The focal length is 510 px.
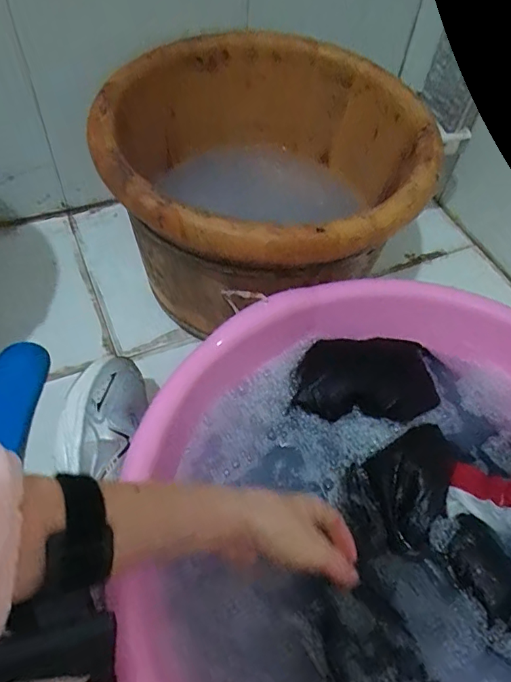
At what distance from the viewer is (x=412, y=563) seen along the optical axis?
0.42 metres

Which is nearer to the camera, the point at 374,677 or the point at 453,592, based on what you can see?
the point at 374,677

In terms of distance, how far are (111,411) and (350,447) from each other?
0.755 ft

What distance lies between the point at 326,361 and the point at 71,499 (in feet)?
0.96

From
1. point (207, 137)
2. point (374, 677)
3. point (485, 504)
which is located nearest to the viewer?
point (374, 677)

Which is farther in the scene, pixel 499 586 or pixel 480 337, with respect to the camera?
pixel 480 337

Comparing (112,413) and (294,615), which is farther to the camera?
(112,413)

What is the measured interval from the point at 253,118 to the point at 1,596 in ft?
2.50

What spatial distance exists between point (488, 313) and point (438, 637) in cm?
29.9

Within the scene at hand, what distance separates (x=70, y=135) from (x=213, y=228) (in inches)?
21.69

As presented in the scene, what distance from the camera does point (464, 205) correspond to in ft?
2.70

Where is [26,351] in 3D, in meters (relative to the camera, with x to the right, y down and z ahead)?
(-0.298, 0.014, 0.658)

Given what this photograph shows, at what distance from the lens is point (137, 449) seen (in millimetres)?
418

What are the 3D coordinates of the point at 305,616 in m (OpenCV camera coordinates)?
(0.039, 0.210, 0.386)

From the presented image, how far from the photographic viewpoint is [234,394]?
0.49 metres

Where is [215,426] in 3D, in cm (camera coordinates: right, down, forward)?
(-3.7, 8.0, 47.3)

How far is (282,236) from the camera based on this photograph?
44.7 centimetres

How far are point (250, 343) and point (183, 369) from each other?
0.230 feet

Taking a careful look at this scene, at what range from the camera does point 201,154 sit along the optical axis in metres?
0.81

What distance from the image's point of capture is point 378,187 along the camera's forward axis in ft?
2.23

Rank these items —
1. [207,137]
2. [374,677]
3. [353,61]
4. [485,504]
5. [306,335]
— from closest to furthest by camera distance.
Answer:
[374,677], [485,504], [306,335], [353,61], [207,137]

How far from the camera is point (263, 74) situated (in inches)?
29.77

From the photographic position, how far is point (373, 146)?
0.67 metres
